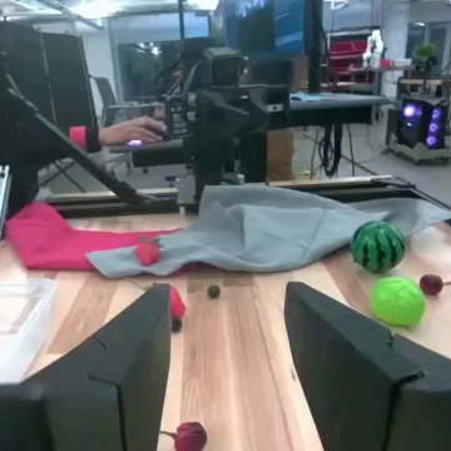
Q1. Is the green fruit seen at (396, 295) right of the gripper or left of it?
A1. right

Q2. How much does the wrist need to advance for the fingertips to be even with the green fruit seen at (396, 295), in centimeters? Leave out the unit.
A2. 24.3

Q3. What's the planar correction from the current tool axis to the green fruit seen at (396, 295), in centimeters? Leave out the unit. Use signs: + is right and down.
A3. (18.4, 13.9)

